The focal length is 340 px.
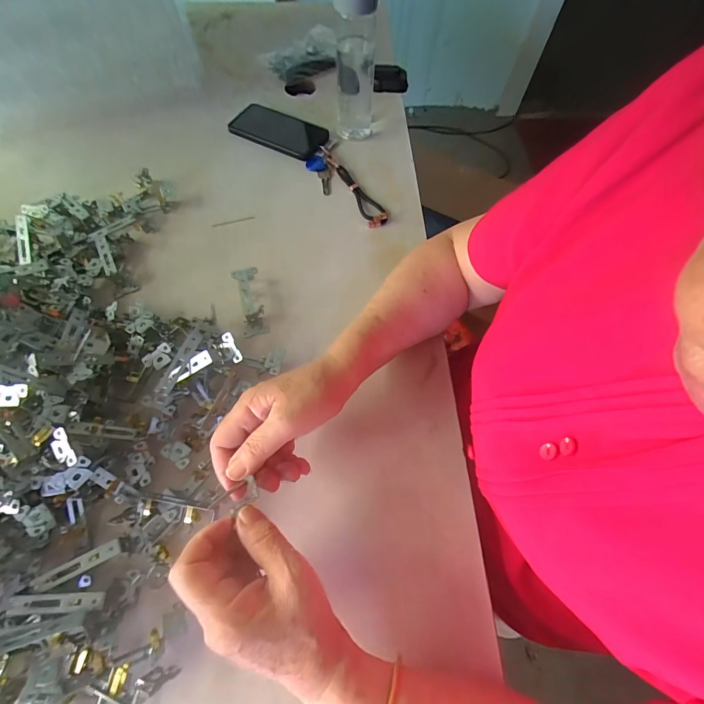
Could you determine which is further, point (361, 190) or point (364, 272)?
point (361, 190)

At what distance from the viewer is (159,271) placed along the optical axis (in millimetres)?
460

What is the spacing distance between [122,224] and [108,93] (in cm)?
27.2

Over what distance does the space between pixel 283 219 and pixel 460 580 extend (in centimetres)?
50.6

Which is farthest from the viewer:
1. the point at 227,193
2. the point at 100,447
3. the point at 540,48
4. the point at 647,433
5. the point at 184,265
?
the point at 540,48

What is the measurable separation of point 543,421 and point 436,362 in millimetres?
174

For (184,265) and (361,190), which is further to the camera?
(361,190)

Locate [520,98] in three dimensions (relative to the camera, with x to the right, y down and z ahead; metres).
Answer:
(0.931, -1.403, 1.877)

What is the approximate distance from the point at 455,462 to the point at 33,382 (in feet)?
1.349

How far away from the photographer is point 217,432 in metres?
0.287

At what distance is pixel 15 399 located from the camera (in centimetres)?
29.0

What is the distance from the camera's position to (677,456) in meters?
0.174

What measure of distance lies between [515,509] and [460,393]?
221 millimetres

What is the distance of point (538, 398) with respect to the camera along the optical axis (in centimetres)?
24.6

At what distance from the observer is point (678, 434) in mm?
174

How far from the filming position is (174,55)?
0.547 metres

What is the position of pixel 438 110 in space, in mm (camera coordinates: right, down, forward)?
(516, -1441, 2020)

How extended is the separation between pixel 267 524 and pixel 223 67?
84.7 centimetres

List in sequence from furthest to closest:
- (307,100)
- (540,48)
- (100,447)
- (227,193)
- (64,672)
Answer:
1. (540,48)
2. (307,100)
3. (227,193)
4. (100,447)
5. (64,672)

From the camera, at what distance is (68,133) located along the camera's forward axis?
56.4cm

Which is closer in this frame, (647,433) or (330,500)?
(647,433)

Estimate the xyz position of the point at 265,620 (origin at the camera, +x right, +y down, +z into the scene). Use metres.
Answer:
(-0.056, 0.175, 0.221)

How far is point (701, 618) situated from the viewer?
0.161 metres
